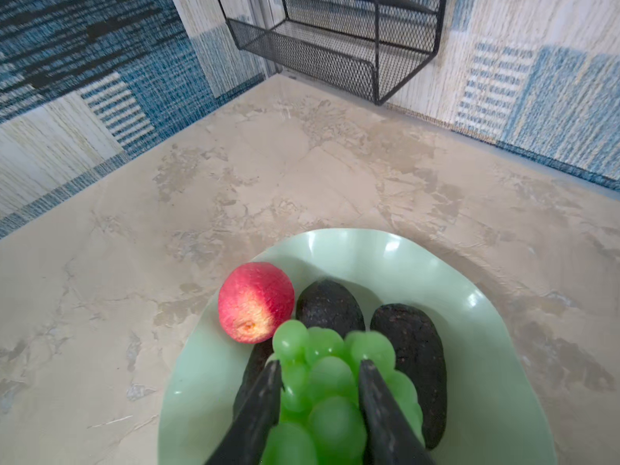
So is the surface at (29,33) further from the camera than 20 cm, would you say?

yes

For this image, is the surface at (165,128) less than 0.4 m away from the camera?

no

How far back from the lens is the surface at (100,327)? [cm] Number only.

29.3

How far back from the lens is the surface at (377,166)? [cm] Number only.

35.9

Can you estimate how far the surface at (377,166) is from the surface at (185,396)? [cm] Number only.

31.6

